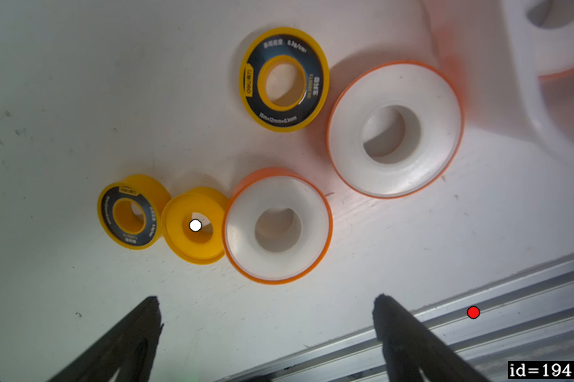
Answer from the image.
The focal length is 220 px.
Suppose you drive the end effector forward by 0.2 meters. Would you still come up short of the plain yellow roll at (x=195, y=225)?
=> Nope
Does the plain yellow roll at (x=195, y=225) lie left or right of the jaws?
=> left
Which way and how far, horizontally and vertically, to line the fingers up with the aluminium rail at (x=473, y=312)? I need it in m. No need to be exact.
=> right: 0.16 and down: 0.08
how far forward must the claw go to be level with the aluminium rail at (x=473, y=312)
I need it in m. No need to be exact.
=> 0.05
